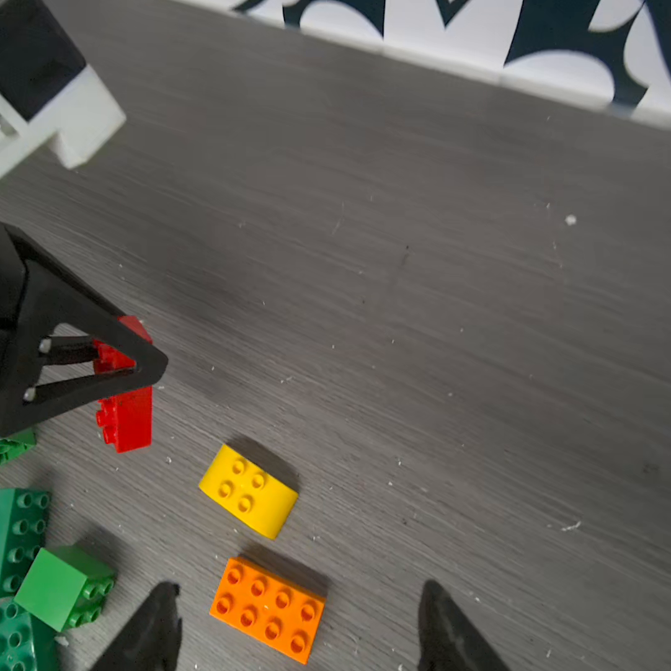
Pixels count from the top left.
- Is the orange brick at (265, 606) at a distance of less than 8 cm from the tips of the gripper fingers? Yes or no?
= no
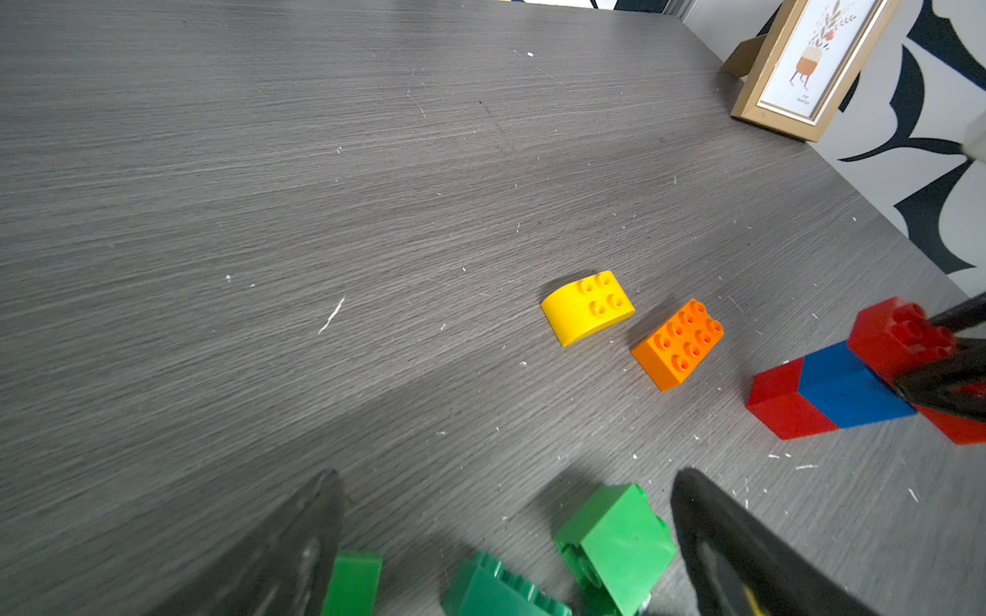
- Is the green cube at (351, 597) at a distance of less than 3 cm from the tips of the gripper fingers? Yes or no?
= no
